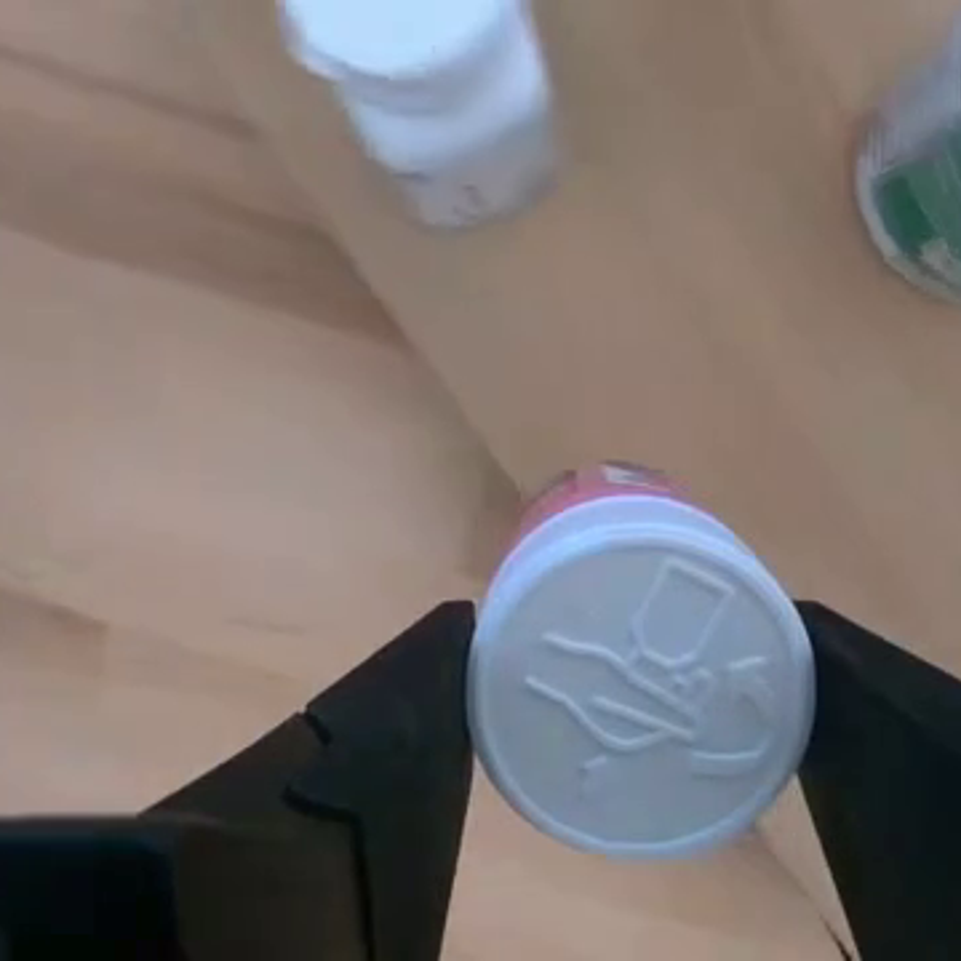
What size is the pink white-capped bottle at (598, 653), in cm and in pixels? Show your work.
Physical size ~ 3.9 cm
Edge pixels: (491, 578), (786, 785)
Size in the image = sqrt((786 - 491)**2 + (785 - 578)**2) = 360 px
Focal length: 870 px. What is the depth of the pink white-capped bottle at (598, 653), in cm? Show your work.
Depth = focal length * physical size / size in the image = 870 * 3.9 / 360 = 9.4 cm
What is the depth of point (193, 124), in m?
0.27
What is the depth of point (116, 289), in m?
0.27
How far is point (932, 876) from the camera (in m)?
0.07
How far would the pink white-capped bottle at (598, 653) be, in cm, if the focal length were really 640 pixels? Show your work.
Depth = focal length * physical size / size in the image = 640 * 3.9 / 360 = 6.9 cm
